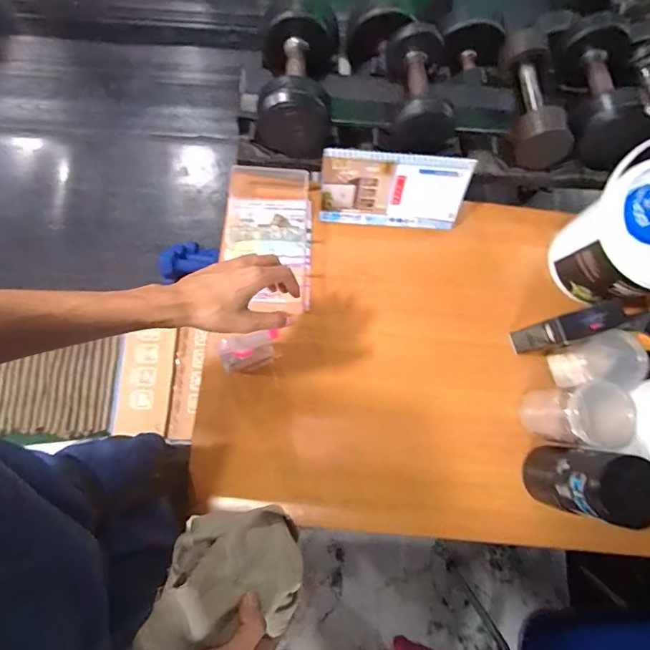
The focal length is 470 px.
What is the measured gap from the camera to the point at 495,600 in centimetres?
160.6

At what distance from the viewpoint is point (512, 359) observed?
83.4 cm

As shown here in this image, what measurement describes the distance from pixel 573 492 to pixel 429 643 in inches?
47.24

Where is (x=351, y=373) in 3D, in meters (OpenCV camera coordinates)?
(0.047, 0.084, 0.808)

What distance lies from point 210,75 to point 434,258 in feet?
5.00

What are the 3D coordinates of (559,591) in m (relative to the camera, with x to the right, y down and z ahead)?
(0.820, 0.933, 1.628)

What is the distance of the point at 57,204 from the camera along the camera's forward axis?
1.77 metres

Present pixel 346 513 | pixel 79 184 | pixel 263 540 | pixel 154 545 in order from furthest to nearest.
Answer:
pixel 79 184, pixel 346 513, pixel 154 545, pixel 263 540

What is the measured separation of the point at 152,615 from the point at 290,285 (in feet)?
1.26

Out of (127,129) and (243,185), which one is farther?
(127,129)

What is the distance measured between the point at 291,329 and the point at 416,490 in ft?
1.12

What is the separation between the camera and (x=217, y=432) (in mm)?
776

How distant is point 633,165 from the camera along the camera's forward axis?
2.332 feet

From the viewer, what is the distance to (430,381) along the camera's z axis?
811 mm

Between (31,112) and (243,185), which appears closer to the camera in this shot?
(243,185)

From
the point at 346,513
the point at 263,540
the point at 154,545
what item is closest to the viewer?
the point at 263,540

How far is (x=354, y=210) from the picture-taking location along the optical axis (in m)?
0.84

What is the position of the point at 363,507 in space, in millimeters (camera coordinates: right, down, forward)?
(64, 304, 773)

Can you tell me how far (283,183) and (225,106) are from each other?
1.22m

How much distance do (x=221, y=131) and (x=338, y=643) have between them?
191.1 cm

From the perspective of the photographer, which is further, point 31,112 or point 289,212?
point 31,112

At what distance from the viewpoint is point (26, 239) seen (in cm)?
175.4

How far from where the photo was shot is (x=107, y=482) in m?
0.49
